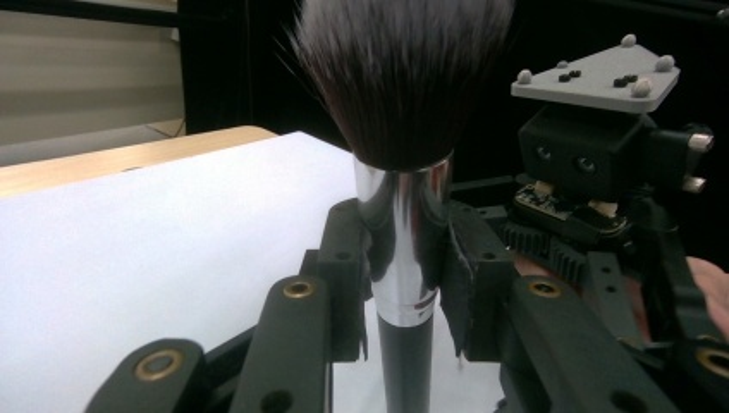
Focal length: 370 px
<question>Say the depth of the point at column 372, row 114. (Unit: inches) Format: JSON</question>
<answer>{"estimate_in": 2.7}</answer>
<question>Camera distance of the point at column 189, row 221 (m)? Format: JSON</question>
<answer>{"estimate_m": 0.331}</answer>
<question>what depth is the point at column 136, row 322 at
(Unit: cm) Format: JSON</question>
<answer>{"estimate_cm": 22.7}</answer>
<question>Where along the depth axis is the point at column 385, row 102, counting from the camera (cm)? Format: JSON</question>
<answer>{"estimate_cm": 6.7}</answer>
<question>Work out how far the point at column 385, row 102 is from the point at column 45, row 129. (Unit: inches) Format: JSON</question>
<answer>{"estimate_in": 64.5}</answer>
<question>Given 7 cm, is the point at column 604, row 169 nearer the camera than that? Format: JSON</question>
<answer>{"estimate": false}</answer>
